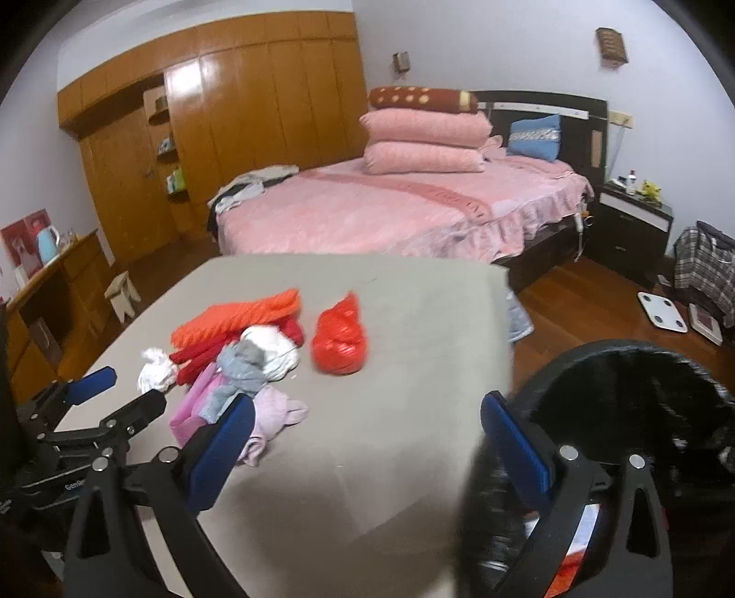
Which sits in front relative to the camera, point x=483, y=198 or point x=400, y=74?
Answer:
Between point x=400, y=74 and point x=483, y=198, the nearer to the camera turns out to be point x=483, y=198.
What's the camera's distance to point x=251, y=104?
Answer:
The camera sees point x=251, y=104 at a depth of 221 cm.
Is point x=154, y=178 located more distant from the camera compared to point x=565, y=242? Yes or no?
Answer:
yes
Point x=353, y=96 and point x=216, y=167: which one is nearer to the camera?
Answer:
For point x=353, y=96 versus point x=216, y=167, closer to the camera is point x=216, y=167.
